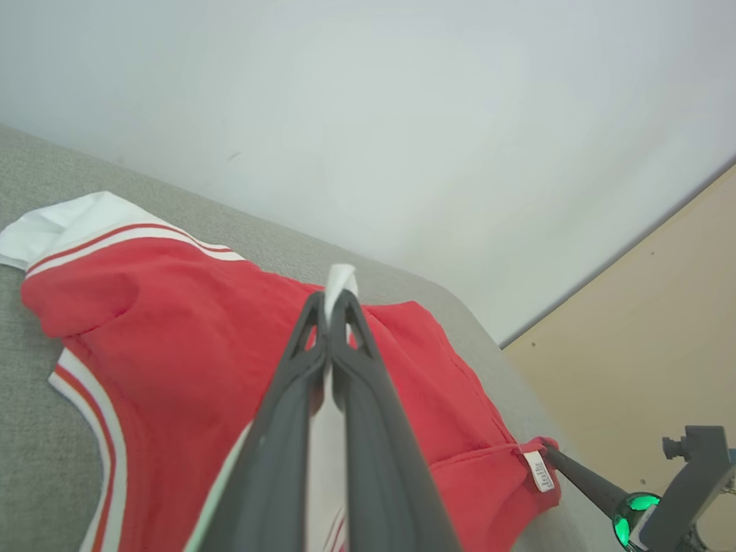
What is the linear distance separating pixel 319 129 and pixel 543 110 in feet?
1.382

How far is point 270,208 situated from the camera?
58.8 centimetres

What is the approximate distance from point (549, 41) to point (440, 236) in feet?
1.204

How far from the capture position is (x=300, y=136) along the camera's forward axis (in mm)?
537

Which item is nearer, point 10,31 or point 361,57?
point 10,31

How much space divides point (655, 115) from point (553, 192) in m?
0.246

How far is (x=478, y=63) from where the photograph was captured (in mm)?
591

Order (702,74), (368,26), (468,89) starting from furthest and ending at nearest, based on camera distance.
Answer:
(702,74) → (468,89) → (368,26)

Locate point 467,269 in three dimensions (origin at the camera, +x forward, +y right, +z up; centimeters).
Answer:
(93.3, 23.5, 1.5)

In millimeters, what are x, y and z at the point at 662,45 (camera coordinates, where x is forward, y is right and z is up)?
(716, 526, 412)

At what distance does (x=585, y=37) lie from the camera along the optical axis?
638mm

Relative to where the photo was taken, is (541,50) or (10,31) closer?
(10,31)

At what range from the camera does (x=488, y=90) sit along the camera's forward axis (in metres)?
0.631

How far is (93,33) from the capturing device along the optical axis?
356 mm

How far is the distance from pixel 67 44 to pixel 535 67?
65.2 centimetres

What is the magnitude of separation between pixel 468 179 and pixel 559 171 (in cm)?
23.4

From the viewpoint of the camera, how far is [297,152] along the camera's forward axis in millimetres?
550

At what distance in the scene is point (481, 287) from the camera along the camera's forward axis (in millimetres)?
1010

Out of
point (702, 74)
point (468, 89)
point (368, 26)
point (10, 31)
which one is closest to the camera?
point (10, 31)

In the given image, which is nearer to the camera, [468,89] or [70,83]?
[70,83]

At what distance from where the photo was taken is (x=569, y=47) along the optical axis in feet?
2.093

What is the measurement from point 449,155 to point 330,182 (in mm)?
222

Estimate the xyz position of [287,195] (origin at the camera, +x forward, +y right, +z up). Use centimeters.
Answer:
(58.6, -12.8, 12.8)
